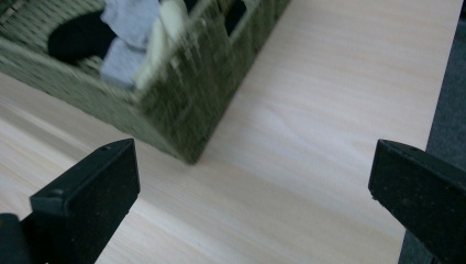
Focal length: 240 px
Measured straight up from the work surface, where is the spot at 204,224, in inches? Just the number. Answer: 0.0
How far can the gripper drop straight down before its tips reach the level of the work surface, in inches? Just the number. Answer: 4.5
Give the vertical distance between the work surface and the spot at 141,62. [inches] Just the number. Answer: 1.0
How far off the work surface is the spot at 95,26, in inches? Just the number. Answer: 0.8
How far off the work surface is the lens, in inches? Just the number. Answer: 8.7
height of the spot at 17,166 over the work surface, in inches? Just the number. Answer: 0.0
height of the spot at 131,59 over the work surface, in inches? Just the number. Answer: 1.1
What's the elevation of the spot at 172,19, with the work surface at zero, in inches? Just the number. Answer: 2.3
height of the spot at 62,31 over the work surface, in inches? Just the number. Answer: 0.6
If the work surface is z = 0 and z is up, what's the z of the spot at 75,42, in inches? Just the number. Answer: 0.6
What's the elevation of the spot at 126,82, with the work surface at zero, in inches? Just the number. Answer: 1.0
